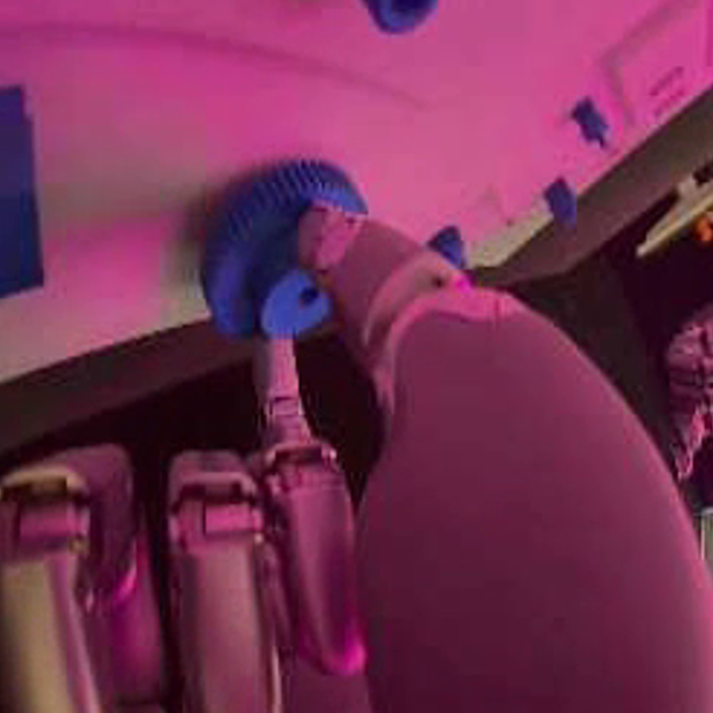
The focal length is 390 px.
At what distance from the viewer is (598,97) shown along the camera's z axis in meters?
0.167

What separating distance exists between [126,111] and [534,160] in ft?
0.690

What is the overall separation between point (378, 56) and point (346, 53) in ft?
0.034

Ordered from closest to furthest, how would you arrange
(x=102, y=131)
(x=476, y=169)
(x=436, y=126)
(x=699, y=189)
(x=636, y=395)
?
(x=102, y=131) < (x=436, y=126) < (x=476, y=169) < (x=699, y=189) < (x=636, y=395)

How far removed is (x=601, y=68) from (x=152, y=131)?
184 millimetres

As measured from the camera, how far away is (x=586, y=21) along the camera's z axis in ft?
0.365

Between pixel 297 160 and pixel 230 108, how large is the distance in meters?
0.032

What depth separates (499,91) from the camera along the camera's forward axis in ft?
0.443

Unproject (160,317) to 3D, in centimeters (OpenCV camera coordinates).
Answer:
(-8.3, -1.5, 15.5)

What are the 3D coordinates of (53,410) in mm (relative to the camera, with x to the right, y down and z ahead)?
(-158, 17, 168)

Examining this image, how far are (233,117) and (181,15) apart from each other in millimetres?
36

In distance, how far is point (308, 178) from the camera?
118 mm

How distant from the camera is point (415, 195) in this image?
0.598 ft

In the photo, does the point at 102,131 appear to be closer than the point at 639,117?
Yes

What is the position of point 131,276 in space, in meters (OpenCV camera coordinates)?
(-0.078, -0.024, 0.123)

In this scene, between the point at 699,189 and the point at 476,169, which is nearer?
the point at 476,169

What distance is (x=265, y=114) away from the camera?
0.098m

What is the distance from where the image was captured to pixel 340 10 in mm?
74

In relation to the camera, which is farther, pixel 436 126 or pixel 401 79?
pixel 436 126

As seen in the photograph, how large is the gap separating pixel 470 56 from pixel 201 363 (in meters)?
0.198

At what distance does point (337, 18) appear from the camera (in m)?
0.075

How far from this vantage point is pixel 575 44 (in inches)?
4.86

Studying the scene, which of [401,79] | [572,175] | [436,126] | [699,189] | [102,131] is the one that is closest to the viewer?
[102,131]
